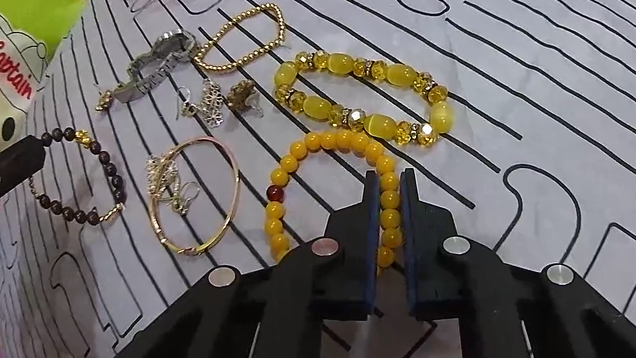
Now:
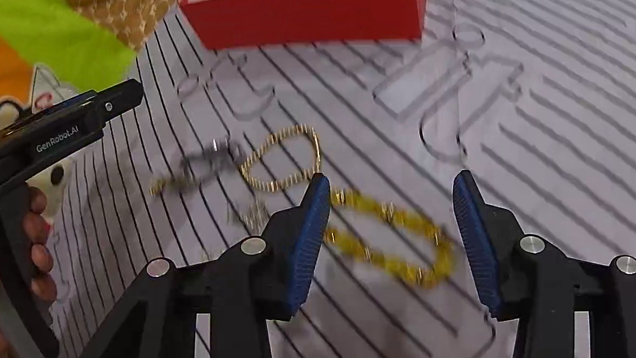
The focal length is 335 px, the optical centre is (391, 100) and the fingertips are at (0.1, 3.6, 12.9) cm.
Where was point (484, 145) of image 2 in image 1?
[468, 1]
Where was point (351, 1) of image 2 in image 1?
out of view
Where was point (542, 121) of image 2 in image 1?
out of view
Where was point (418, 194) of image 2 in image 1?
[399, 49]
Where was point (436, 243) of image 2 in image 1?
[427, 96]
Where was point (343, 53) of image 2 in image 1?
out of view
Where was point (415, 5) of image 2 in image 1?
out of view
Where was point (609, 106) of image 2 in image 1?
out of view
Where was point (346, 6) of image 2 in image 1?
out of view
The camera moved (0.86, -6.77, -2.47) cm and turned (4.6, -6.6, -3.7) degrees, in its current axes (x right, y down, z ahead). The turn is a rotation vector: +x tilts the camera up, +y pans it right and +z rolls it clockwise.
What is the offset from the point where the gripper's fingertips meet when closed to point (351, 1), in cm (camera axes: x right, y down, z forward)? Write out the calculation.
In image 1: out of view, so can't triangulate
Depth: about 24.4 cm
Right of the camera: about -3.0 cm
Down from the camera: about -7.4 cm
Offset = (right, down, depth) - fingertips = (-3.0, -7.4, 24.4) - (0.1, 3.6, 12.9) = (-3.1, -11.0, 11.5) cm
Between the fingers? no
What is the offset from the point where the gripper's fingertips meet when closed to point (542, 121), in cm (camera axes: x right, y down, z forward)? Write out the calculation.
In image 1: out of view, so can't triangulate
Depth: about 20.6 cm
Right of the camera: about 10.1 cm
Down from the camera: about 1.4 cm
Offset = (right, down, depth) - fingertips = (10.1, 1.4, 20.6) - (0.1, 3.6, 12.9) = (10.0, -2.2, 7.7) cm
Between the fingers? no
